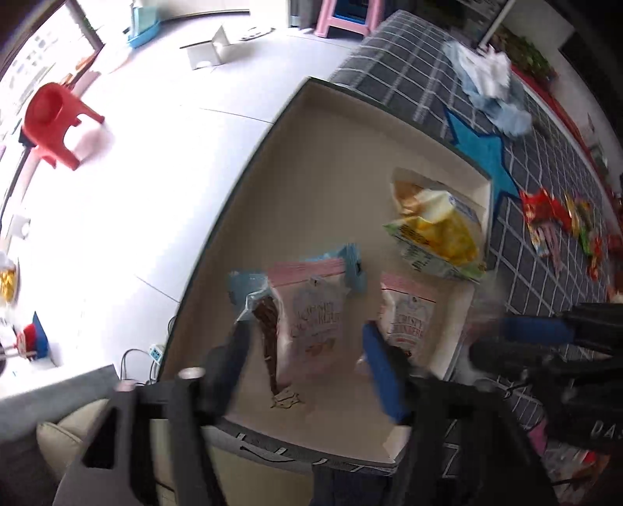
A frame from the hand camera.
- Find the distance between pixel [387, 95] and the pink packet near [407, 317]. Reply in plain English.
- From pixel [387, 95] to the pink packet near [407, 317] it is 9 inches.
- Could you check which is nearer to the camera, pixel [229, 157] or the pink packet near [407, 317]? Reply in plain English.
- For pixel [229, 157] versus the pink packet near [407, 317], closer to the camera is the pink packet near [407, 317].
- For this image, determine the depth of pixel [387, 95]. Reply in plain English.
- The distance between the camera and pixel [387, 95] comes out to 8 inches.
- What's the 3D distance pixel [473, 153] to pixel [222, 162]? Reply in plain English.
- The vector from pixel [473, 153] to pixel [222, 162] has a length of 31 inches.
- Please estimate how far pixel [229, 157] lies from pixel [482, 186]. Reply in plain English.
- The vector from pixel [229, 157] to pixel [482, 186] has a length of 32 inches.
- Work out how far pixel [431, 415] is from the camera's viewpoint. Reply in plain English.
- Pixel [431, 415] is at a depth of 2 inches.
- Now find how far pixel [341, 81] is from pixel [431, 415]. Reply in plain English.
- From pixel [431, 415] to pixel [341, 81] it is 12 inches.
